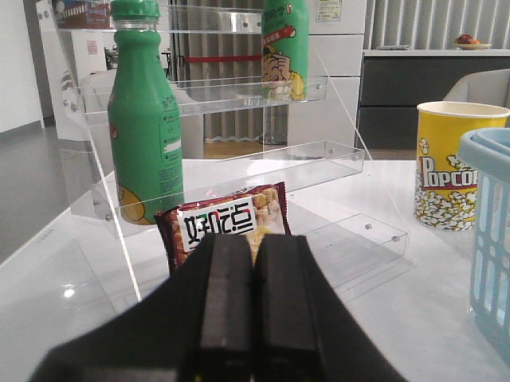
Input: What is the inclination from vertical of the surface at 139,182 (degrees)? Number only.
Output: 4
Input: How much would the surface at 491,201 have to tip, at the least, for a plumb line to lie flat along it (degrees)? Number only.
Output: 11
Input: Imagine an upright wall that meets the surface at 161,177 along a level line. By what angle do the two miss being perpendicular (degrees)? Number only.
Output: 89
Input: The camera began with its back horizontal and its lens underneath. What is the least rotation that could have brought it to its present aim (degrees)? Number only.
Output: 69
